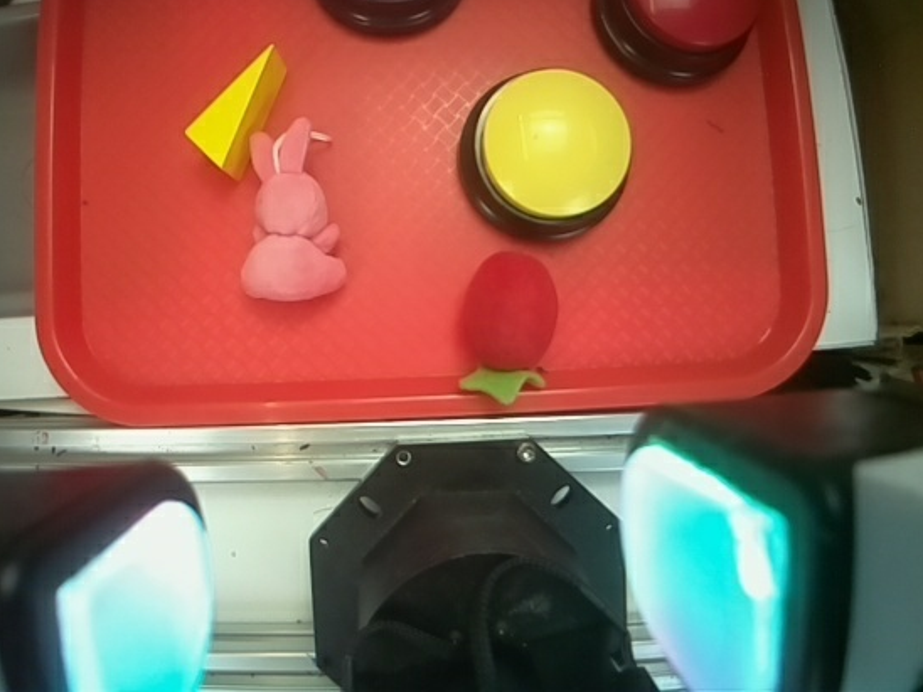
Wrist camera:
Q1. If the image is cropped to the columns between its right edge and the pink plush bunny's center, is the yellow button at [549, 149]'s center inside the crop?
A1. yes

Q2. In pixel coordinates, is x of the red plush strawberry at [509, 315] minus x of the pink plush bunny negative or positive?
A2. positive

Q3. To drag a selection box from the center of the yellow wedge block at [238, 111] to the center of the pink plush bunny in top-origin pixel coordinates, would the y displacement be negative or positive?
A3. positive

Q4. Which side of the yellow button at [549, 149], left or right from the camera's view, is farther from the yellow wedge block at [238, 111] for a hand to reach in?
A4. right

